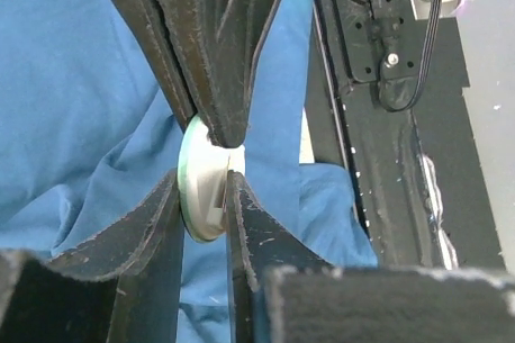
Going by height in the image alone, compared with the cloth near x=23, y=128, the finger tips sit lower.
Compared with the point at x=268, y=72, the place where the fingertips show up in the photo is lower.
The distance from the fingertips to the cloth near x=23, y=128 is 24.1 cm.
